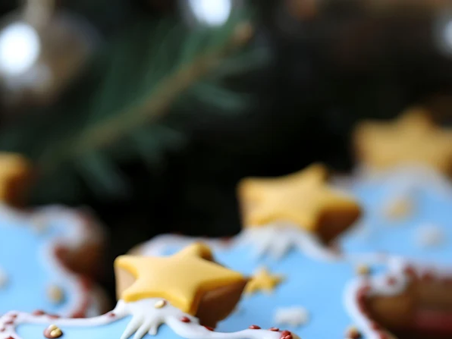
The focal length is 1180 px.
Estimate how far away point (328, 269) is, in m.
0.29
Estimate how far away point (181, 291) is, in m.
0.26
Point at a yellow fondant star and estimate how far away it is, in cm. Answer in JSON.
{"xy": [177, 276], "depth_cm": 25.9}
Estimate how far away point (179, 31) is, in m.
0.34
